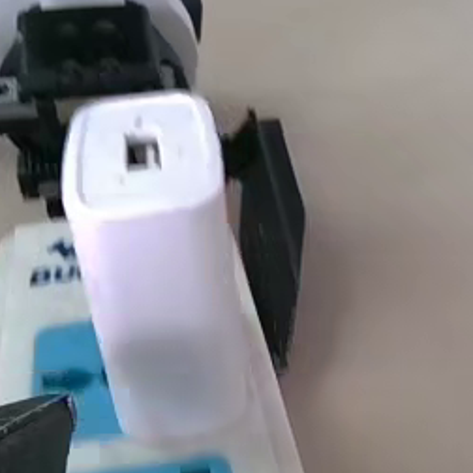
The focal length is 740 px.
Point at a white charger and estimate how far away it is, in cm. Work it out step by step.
Location: (143, 166)
Edges: (130, 95), (179, 435)
Span in pixels = √((179 − 130)² + (435 − 95)²) = 344 px
Real span ≈ 6.3 cm
Distance from the camera = focal length × real span ÷ span in pixels = 740 × 6.3 ÷ 344 = 13.6 cm
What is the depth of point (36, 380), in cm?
15.0
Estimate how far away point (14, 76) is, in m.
0.211
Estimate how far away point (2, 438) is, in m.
0.078
